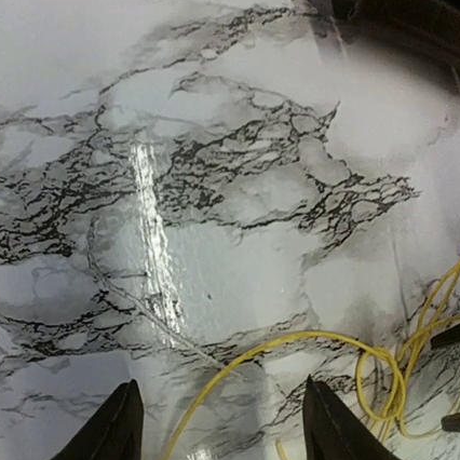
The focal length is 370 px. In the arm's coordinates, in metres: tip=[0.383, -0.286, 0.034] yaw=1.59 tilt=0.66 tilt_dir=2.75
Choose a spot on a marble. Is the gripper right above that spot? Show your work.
Marble: at (144, 168)
Where the gripper would land: (202, 378)
Error right in the picture ≈ -0.020 m
Error up in the picture ≈ 0.072 m
Picture right, in the arm's axes = (cos(yaw), sin(yaw)) = (cos(1.59), sin(1.59)) = (-0.019, 1.000)
Picture up, in the arm's axes = (-sin(yaw), cos(yaw)) = (-1.000, -0.019)
Move = error right × picture right + error up × picture up = -0.020 × (-0.019, 1.000) + 0.072 × (-1.000, -0.019) = (-0.072, -0.021) m
New position = tip + move = (0.383, -0.286) + (-0.072, -0.021) = (0.311, -0.307) m
Distance to move = √((-0.072)² + (-0.021)²) = 0.075 m
Lined up (within 0.02 m)? 0.075 ≥ 0.02, so no
